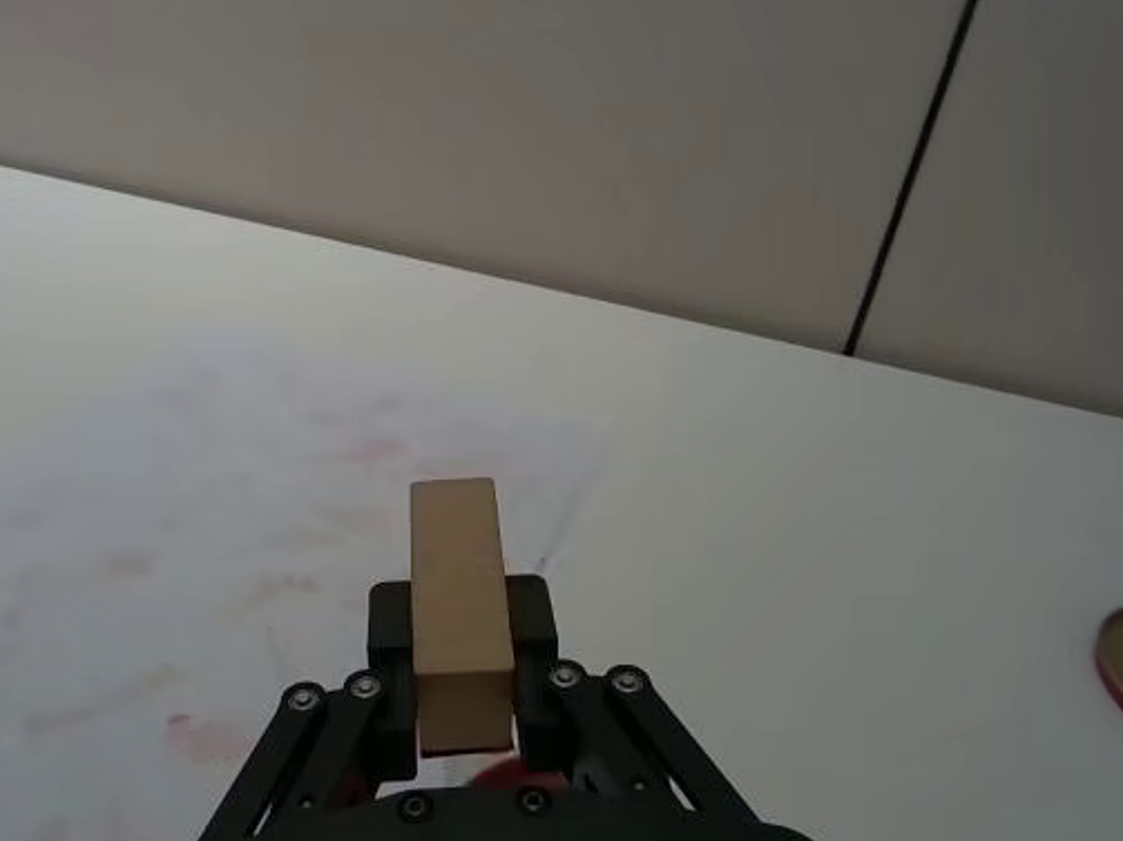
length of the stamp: 52 mm
